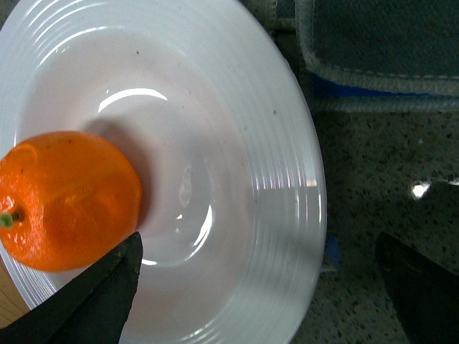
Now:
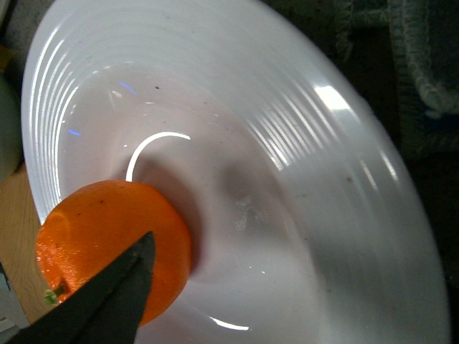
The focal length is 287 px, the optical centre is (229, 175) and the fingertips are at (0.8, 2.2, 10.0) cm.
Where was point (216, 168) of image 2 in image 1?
[175, 129]
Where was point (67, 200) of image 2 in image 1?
[34, 137]
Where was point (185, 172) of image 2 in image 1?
[145, 135]
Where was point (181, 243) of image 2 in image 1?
[134, 189]
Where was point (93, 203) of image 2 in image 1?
[62, 141]
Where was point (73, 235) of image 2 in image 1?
[41, 162]
